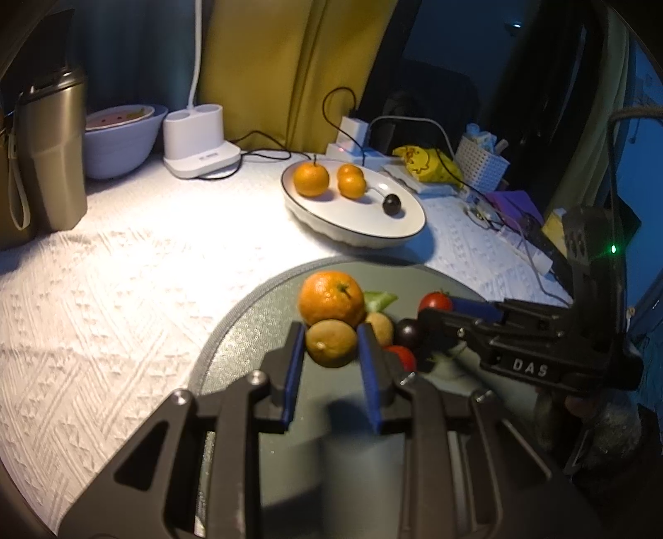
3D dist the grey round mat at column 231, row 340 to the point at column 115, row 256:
0.14 meters.
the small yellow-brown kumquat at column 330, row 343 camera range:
0.11 meters.
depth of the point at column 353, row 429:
0.13 meters.
